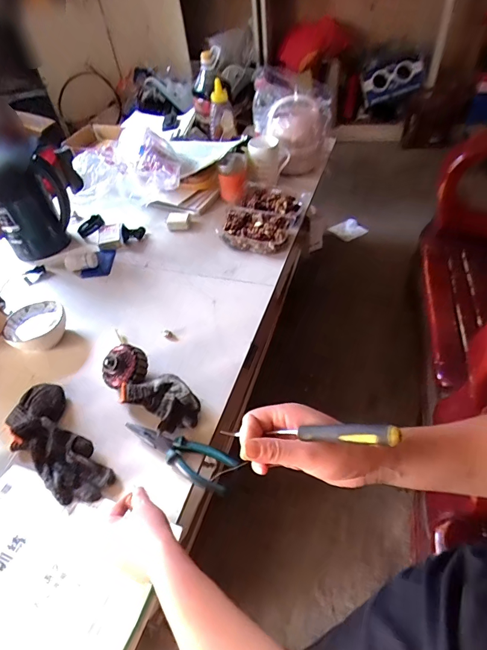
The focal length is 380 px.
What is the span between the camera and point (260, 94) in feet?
3.302

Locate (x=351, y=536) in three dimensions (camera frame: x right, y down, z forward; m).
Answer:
(0.245, 0.479, 0.868)

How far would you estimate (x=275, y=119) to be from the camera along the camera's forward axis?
3.319 ft

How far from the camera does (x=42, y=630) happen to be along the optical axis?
42.0 cm

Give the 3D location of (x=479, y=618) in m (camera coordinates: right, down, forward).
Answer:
(0.241, 0.300, 0.391)

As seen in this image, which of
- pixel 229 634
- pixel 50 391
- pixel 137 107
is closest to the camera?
pixel 229 634

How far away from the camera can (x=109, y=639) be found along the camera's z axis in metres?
0.409

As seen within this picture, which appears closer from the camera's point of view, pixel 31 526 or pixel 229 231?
pixel 31 526

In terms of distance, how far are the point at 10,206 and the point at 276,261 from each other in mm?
600

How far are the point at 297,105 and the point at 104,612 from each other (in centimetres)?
109.8

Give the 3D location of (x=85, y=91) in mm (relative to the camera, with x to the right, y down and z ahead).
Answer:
(-704, -1040, 1709)

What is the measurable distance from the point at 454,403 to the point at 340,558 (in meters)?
0.420

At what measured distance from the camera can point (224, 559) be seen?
81.3 centimetres

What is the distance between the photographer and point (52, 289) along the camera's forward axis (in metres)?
0.865

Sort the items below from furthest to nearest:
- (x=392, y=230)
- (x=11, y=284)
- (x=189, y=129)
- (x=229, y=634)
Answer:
(x=392, y=230)
(x=189, y=129)
(x=11, y=284)
(x=229, y=634)

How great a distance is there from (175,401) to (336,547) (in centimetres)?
55.7

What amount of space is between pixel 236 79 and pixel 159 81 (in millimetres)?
325

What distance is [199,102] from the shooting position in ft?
3.757

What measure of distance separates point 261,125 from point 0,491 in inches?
40.61

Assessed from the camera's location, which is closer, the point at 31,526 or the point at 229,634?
the point at 229,634

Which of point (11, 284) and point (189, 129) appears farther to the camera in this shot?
point (189, 129)

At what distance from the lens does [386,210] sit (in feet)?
5.240

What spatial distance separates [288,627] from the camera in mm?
770
